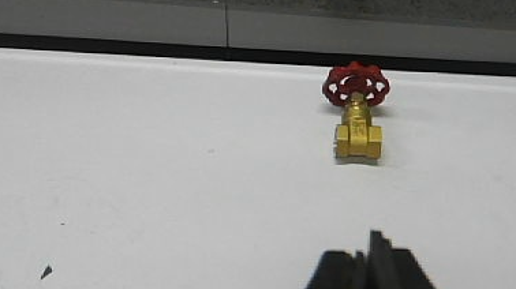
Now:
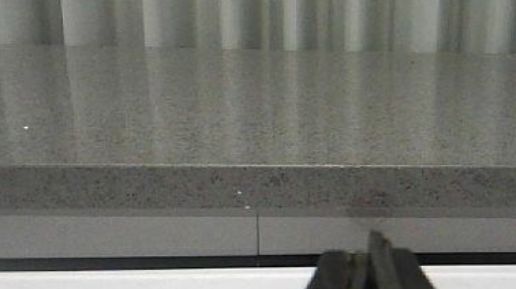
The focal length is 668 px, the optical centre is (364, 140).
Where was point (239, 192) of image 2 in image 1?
out of view
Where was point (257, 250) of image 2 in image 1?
[226, 43]
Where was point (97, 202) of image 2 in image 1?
out of view
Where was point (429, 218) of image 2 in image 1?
[407, 25]
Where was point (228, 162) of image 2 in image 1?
out of view
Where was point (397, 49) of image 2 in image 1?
out of view
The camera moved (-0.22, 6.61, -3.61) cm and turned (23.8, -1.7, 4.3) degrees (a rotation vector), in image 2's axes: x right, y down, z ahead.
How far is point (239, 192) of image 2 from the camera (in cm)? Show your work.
Match in image 1: out of view, so can't triangulate
Estimated depth ≈ 57.4 cm
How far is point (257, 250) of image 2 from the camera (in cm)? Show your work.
Match in image 1: (226, 43)
Lens distortion: small
Without the rotation = (226, 43) rotated by (-23.8, 1.7, -4.3) degrees = (247, 336)
Disparity in y = 336 - 250 = 86 px
Pixels from centre = 336 - 140 = 196 px
Depth = (focal length × move down - pixels from centre × move ahead) / disparity = (668 × 6.61 - 196 × (-3.61)) / 86 = (4415.48 - (-707.56)) / 86 = 5123.04 / 86 = 59.6 cm
